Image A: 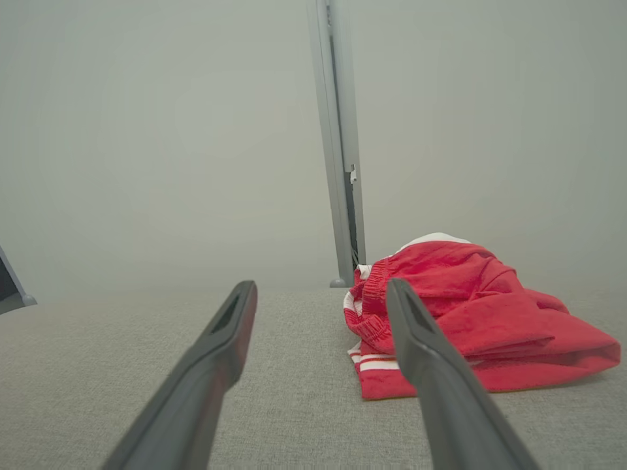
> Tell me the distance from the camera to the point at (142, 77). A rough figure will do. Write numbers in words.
Twenty-six inches.
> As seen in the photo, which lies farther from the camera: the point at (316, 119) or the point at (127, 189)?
The point at (127, 189).
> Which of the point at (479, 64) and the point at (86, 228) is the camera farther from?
The point at (86, 228).
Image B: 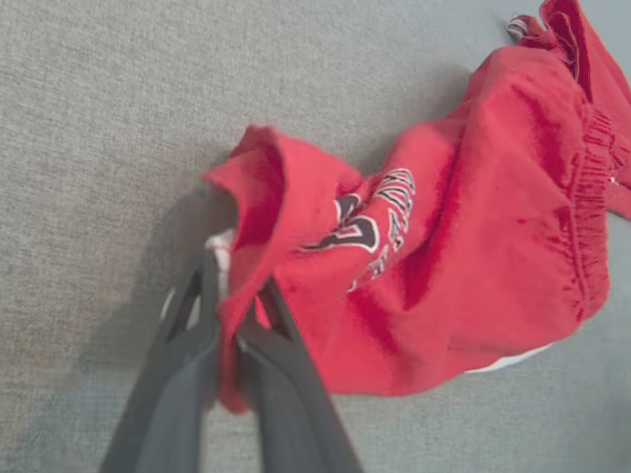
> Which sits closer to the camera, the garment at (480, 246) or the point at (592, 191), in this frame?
The garment at (480, 246).
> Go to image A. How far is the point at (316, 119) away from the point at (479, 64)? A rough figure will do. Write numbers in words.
Twelve inches.
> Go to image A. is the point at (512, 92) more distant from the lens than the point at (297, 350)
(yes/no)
Yes.
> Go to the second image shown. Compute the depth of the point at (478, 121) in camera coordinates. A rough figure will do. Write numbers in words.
Nine inches.
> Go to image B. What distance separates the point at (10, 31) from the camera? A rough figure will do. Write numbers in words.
Five inches.
